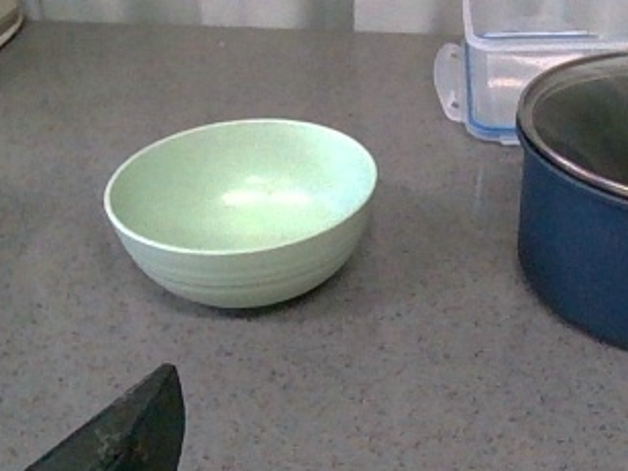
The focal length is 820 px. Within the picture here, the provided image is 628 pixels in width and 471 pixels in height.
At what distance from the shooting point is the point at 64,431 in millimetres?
367

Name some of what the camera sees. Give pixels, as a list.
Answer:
- clear container (547, 35)

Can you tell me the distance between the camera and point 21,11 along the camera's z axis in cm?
81.5

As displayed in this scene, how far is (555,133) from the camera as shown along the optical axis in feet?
1.214

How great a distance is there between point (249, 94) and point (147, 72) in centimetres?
10.7

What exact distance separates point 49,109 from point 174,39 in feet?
0.547

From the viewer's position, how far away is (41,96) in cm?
68.5

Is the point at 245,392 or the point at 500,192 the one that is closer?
the point at 245,392

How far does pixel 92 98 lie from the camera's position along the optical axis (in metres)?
0.675

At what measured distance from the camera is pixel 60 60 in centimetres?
75.8

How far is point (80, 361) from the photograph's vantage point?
0.405 m

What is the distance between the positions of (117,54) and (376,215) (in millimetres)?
373

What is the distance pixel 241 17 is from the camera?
0.799m

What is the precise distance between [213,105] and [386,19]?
0.690ft

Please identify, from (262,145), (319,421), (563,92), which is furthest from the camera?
(262,145)

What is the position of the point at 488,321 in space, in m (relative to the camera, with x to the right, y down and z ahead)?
(0.088, 0.043, 0.402)

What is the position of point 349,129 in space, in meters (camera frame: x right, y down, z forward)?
(0.027, -0.078, 0.599)

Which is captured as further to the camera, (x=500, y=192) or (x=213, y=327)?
(x=500, y=192)
